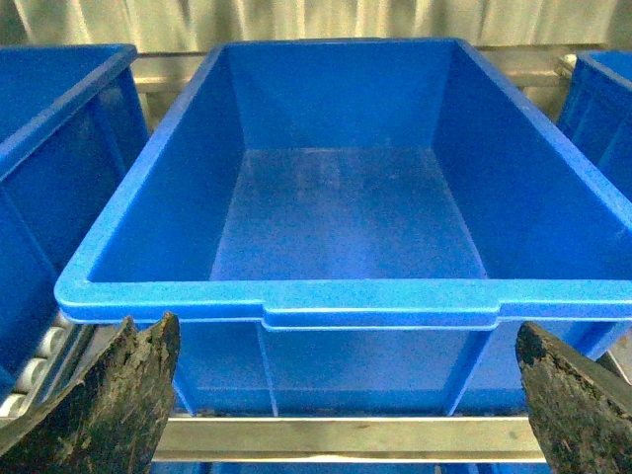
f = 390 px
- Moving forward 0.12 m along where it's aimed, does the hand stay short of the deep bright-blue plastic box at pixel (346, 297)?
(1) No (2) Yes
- 1
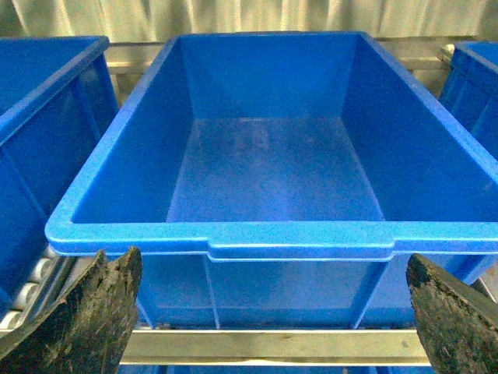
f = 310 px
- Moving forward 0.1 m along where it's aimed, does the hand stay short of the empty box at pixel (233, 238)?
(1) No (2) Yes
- 1
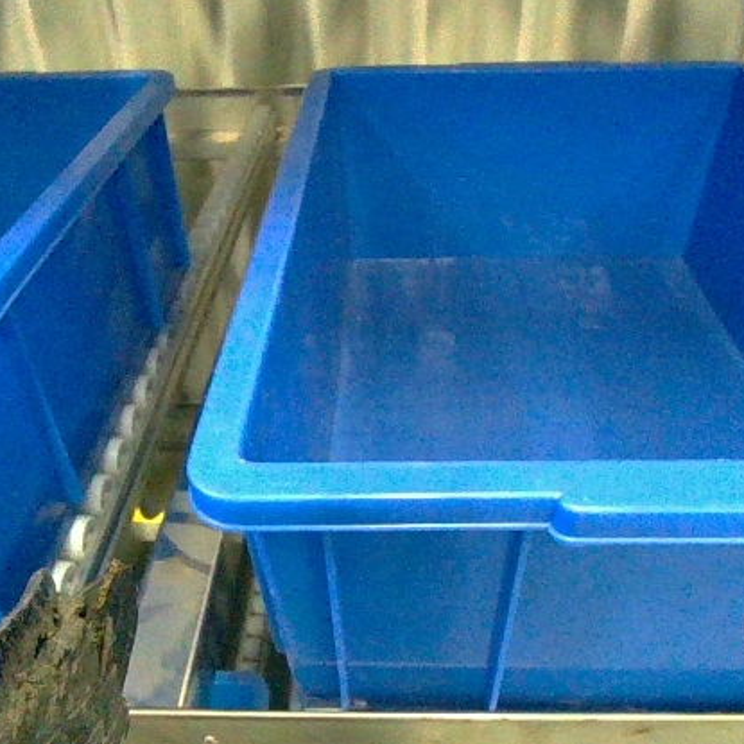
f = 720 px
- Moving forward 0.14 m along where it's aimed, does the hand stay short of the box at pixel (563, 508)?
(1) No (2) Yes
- 1
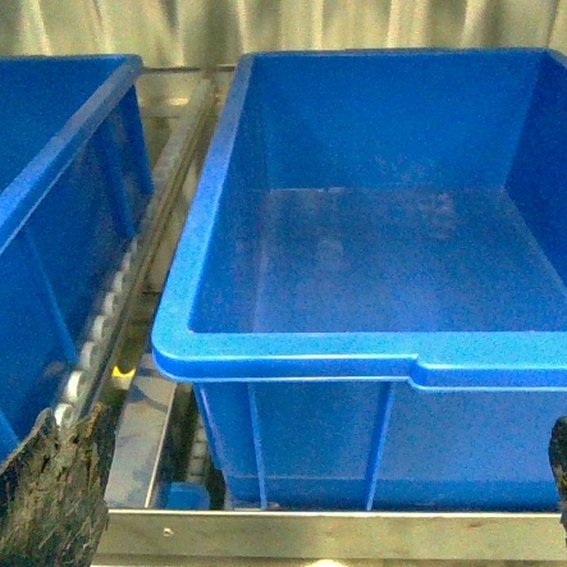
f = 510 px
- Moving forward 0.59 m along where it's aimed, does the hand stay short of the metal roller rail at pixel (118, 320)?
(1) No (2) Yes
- 1
